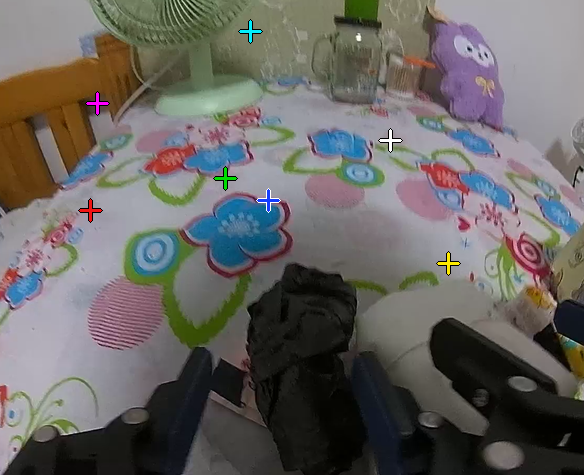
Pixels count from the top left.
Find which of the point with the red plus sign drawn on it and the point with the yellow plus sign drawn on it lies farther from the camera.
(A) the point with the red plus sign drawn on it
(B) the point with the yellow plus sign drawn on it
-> A
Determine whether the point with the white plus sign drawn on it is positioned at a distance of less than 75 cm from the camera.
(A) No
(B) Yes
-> B
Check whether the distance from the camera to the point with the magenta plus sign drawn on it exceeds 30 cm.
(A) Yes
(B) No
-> A
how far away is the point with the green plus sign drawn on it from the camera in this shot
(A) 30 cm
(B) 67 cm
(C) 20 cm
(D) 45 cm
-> A
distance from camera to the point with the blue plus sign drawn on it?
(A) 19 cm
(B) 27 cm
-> B
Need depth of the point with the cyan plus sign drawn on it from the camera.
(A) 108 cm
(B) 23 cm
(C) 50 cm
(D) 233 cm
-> C
